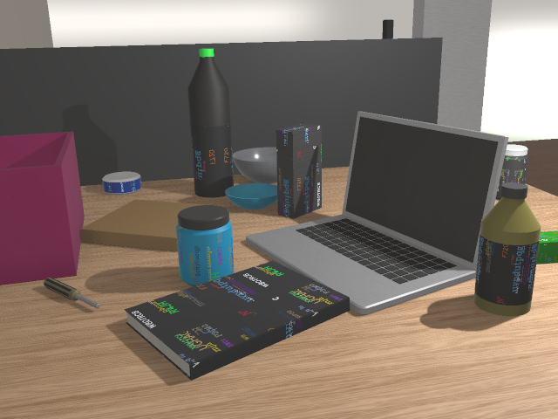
> What depth would a depth sensor at the camera report for pixel x=368, y=118 (metres)?
about 1.009 m
> What depth would a depth sensor at the camera report for the bottle at x=210, y=128 (metres)?
about 1.194 m
> What depth would a depth sensor at the camera report for the bowl at x=257, y=168 (metres)?
about 1.293 m
> What depth would a depth sensor at the camera report for the screwdriver at x=67, y=291 (metres)?
about 0.775 m
> What depth would a depth sensor at the camera report for the laptop at x=398, y=214 (metres)?
about 0.947 m
> What depth would a depth sensor at the camera report for pixel x=379, y=150 (metres)?
about 0.985 m
